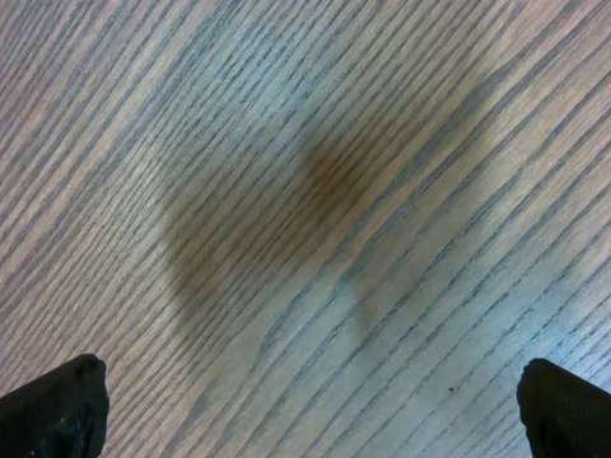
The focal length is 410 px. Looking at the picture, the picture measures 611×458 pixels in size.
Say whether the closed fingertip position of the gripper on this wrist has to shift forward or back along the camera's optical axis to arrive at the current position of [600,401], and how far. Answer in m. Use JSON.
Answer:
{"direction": "back", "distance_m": 0.025}

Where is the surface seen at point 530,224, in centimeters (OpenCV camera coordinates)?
(8.2, -0.2, 14.6)

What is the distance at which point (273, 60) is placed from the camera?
0.141 m

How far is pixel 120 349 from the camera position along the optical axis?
0.171m

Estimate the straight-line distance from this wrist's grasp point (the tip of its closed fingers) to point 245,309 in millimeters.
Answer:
73

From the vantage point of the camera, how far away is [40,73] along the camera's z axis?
0.148 meters

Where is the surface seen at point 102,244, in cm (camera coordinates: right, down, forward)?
(-7.8, 0.6, 16.1)

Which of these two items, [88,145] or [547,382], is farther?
[88,145]

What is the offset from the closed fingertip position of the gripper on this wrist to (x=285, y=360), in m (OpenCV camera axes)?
(-0.011, 0.018, 0.072)

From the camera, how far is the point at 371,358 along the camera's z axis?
0.535ft

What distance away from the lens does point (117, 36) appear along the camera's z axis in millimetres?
143

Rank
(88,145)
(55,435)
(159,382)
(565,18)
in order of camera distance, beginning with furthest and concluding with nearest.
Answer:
(159,382)
(88,145)
(565,18)
(55,435)

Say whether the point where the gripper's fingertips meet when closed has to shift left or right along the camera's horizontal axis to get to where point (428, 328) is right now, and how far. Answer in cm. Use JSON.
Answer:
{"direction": "right", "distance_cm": 4.4}

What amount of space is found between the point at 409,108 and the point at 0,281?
0.172 meters

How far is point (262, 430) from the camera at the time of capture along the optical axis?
17.5cm

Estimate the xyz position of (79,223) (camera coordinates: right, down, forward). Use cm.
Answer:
(-8.6, -0.2, 16.0)

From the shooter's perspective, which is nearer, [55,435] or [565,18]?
[55,435]

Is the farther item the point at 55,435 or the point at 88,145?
the point at 88,145

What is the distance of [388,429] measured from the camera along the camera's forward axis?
17.0 cm

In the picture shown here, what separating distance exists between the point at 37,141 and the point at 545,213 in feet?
0.613

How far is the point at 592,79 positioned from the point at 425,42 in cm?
5.8

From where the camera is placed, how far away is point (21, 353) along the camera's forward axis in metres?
0.175

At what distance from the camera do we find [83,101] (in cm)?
14.9

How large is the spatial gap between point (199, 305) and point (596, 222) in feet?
0.497

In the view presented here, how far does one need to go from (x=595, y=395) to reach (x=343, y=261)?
0.093m

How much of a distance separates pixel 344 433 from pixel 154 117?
0.145 meters

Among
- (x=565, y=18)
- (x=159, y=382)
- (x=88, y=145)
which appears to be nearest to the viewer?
(x=565, y=18)
